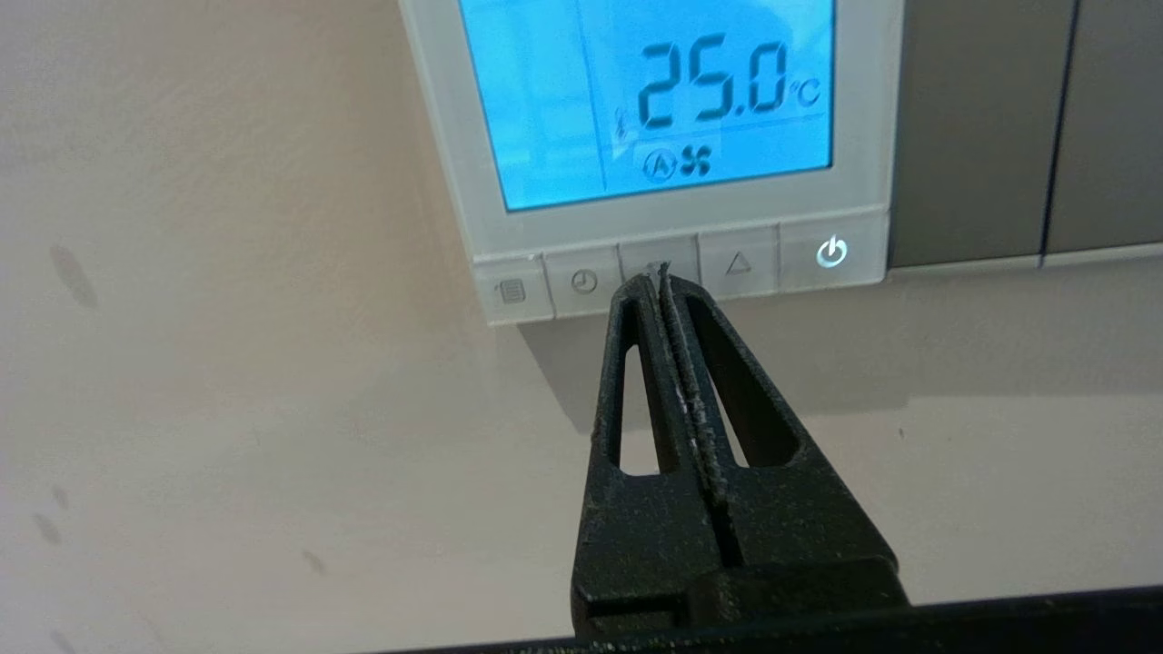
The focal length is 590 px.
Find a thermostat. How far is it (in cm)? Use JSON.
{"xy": [664, 128], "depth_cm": 10.8}
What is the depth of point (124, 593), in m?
0.212
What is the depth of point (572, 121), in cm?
10.8
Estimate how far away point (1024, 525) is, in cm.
16.4
